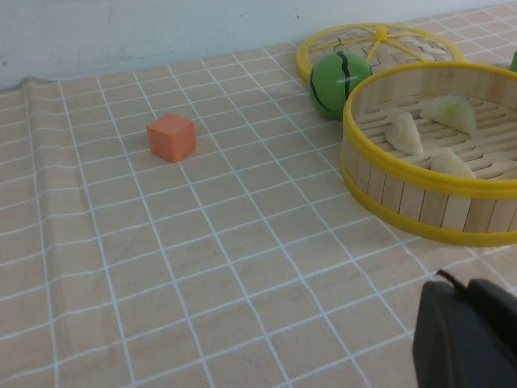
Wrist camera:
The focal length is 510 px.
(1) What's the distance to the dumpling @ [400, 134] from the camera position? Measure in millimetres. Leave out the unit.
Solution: 504
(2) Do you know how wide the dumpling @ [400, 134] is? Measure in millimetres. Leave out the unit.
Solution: 29
